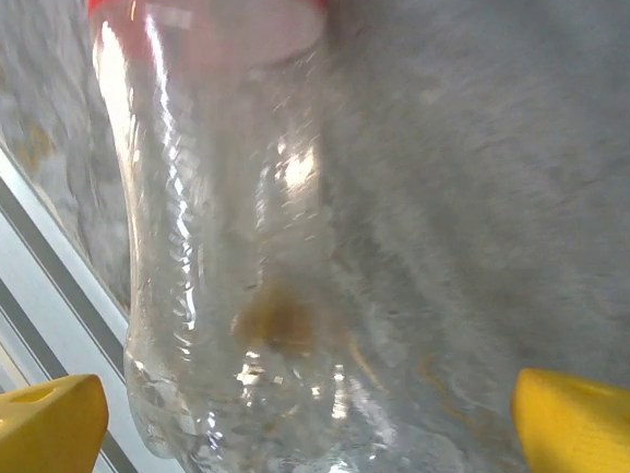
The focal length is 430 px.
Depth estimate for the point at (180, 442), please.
Its depth is about 162 mm.
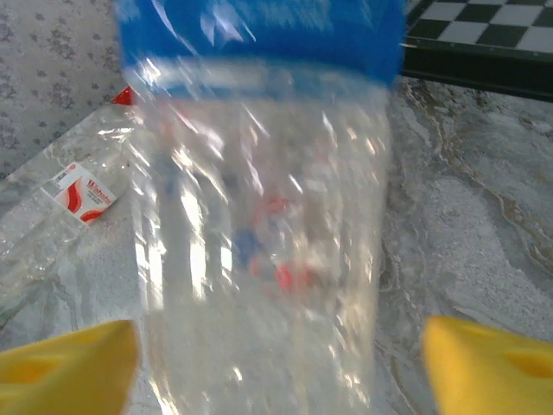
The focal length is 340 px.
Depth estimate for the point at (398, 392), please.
Its depth is about 230 mm.
